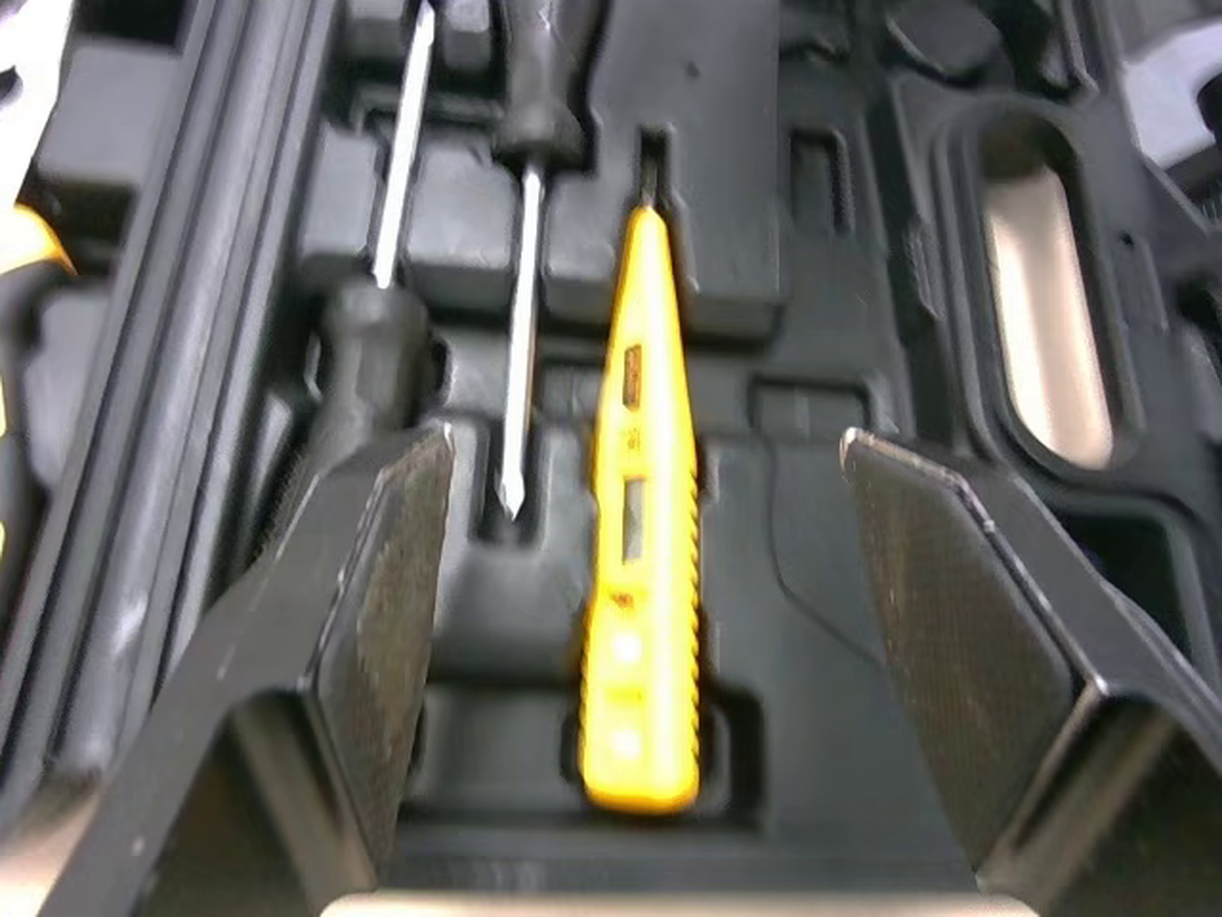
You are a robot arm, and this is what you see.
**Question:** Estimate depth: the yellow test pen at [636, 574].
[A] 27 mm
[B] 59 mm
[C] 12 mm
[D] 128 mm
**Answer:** [D] 128 mm

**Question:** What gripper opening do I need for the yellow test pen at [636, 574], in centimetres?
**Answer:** 1.8 cm.

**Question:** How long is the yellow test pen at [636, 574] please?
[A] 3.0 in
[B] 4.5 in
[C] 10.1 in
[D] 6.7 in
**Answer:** [B] 4.5 in

